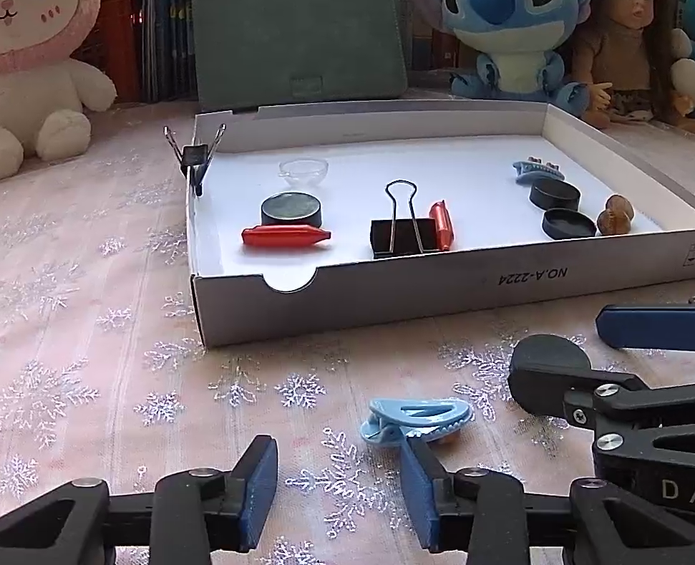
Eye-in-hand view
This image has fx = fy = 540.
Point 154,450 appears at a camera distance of 0.168 m.
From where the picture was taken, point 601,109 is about 0.505 m away.
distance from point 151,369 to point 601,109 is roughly 0.513 m
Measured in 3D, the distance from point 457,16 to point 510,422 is 0.472 m.
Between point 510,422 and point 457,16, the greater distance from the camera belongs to point 457,16.
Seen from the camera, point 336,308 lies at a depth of 0.218 m.
